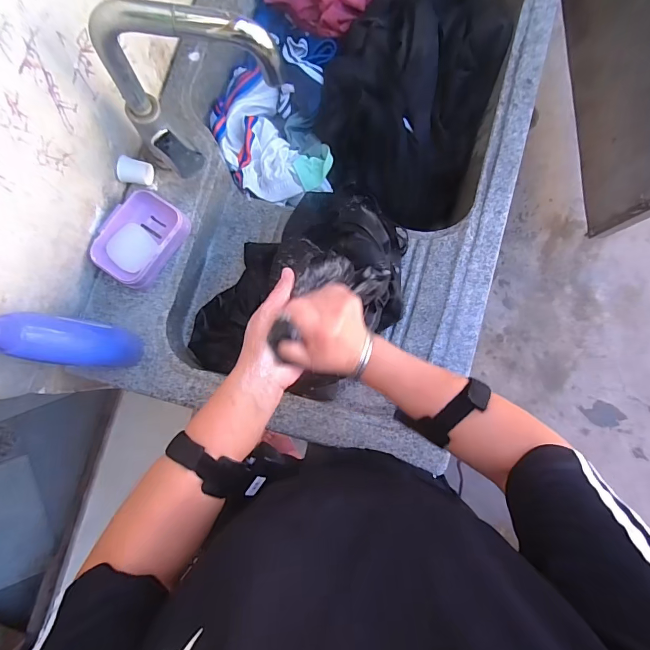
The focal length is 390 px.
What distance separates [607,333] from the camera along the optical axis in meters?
1.333

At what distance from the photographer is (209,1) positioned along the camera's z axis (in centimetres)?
60.5

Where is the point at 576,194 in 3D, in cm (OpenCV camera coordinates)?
(90.2, -46.5, 135.2)

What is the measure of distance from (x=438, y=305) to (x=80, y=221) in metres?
0.494

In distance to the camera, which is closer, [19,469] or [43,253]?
[43,253]

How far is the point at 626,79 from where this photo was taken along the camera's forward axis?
3.670ft

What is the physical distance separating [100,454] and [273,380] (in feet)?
3.454

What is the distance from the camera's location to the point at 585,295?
4.509ft

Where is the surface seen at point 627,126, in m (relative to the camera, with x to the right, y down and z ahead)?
(0.908, -0.592, 1.126)

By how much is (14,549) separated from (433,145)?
1654 millimetres

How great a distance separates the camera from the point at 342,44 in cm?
68.8

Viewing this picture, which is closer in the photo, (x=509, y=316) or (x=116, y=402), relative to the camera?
(x=116, y=402)

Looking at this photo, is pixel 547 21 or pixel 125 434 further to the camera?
pixel 125 434

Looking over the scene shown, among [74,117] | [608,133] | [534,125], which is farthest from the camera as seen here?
[534,125]

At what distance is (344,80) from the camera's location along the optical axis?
65.1 cm

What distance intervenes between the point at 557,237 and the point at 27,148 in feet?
5.022

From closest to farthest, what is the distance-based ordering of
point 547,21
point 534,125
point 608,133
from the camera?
point 547,21 < point 608,133 < point 534,125

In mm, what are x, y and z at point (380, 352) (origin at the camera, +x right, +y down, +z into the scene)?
(63, 31, 430)

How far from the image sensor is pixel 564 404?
4.218 ft

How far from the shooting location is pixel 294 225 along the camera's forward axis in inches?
21.91

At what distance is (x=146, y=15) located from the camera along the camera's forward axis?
1.114 ft

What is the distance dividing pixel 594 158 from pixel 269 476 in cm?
147.6

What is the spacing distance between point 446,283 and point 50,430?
4.533 feet
